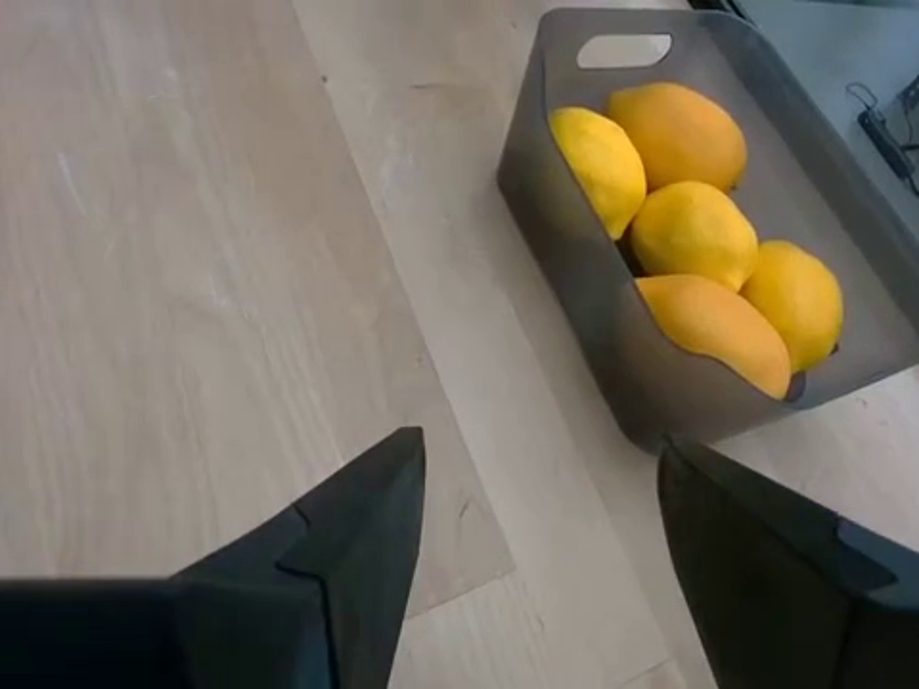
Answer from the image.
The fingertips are 0.133 meters off the tabletop.
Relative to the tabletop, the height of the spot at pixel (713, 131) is 0.059 meters.
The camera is 0.229 meters above the tabletop.
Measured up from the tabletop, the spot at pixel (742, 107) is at 0.056 meters.
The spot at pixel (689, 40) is 0.070 meters above the tabletop.
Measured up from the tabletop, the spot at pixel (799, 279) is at 0.054 meters.
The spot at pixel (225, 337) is 0.000 meters above the tabletop.
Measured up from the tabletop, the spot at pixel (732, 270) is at 0.051 meters.
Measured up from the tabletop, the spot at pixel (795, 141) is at 0.065 meters.
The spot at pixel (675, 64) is 0.058 meters above the tabletop.
